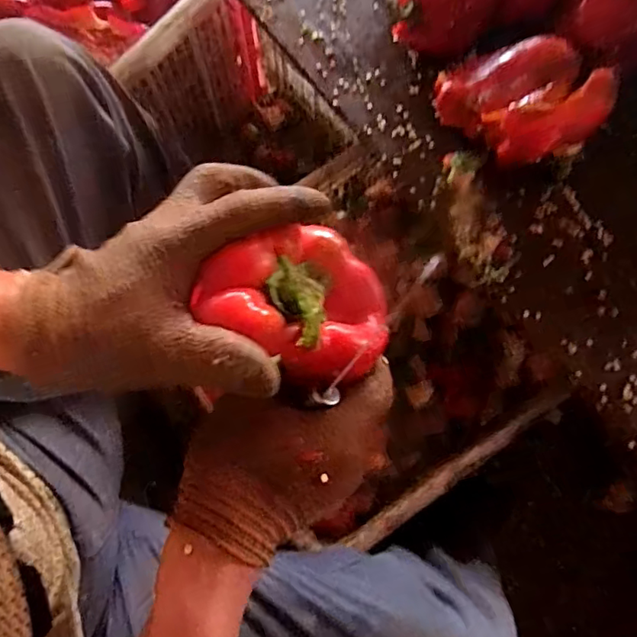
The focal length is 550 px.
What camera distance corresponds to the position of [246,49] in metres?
0.805

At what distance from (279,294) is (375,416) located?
8.3 centimetres

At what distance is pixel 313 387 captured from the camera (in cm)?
29.3

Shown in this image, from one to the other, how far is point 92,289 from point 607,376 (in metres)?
0.433

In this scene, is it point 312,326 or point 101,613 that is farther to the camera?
point 101,613

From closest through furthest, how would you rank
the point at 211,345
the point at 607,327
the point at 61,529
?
the point at 211,345 → the point at 61,529 → the point at 607,327

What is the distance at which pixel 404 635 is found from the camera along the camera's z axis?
1.127ft

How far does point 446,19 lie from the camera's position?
1.778 ft

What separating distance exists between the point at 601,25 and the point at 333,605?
55.4 cm

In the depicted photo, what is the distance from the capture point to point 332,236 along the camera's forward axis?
0.311 m

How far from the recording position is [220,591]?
0.264m

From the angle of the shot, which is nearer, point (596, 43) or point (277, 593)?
point (277, 593)

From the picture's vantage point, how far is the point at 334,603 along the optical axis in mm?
375

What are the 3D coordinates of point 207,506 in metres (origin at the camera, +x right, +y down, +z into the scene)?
(-0.054, 0.091, 0.264)

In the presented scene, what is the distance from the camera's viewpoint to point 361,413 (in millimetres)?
289

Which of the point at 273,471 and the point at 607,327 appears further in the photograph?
the point at 607,327

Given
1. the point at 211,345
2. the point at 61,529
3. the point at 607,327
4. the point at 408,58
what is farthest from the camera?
the point at 408,58

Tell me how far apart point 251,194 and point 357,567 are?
0.962 ft

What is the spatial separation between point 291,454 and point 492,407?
0.396 m

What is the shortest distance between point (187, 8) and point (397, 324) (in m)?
0.462

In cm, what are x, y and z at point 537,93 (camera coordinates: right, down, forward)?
(19.2, -19.8, 49.8)

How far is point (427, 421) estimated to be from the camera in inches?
24.54

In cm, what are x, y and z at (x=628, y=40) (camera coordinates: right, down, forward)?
(28.5, -25.6, 52.3)
